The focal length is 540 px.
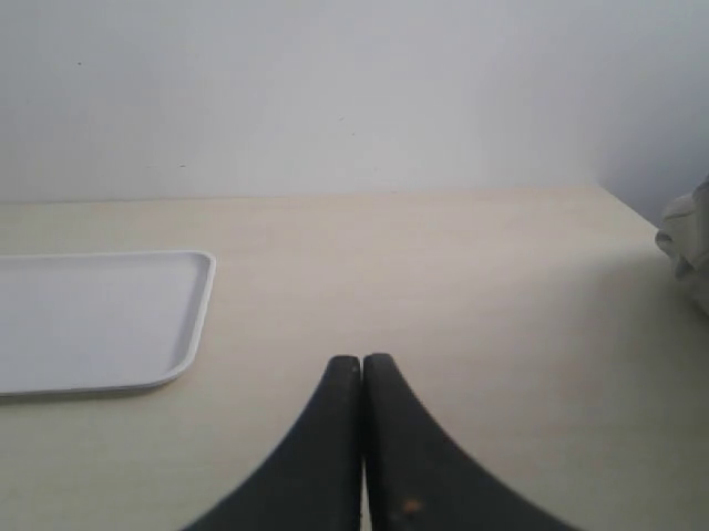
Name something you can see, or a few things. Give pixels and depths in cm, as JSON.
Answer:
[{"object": "tray", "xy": [90, 321], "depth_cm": 45.5}]

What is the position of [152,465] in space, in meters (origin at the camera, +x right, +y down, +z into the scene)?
(-0.122, 0.134, 0.334)

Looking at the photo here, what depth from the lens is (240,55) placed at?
2.048 ft

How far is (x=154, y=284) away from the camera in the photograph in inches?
19.87

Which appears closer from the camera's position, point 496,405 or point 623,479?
point 623,479

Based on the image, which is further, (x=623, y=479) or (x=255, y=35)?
(x=255, y=35)

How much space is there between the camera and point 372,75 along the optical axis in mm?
649

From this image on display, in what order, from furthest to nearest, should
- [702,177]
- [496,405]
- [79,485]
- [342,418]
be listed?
[702,177]
[496,405]
[79,485]
[342,418]

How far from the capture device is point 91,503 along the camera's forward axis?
31.0cm

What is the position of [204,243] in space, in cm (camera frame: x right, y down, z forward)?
(-16.0, 0.0, 58.6)

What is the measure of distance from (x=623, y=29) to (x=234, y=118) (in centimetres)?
47.2

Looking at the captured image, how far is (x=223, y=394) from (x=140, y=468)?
7.2 centimetres

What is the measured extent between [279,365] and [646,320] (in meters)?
0.316

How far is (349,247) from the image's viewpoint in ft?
1.910

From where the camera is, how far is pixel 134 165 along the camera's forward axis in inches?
26.62

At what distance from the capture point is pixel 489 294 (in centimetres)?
50.4

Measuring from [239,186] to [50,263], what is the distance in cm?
24.3

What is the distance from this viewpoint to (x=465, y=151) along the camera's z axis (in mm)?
708
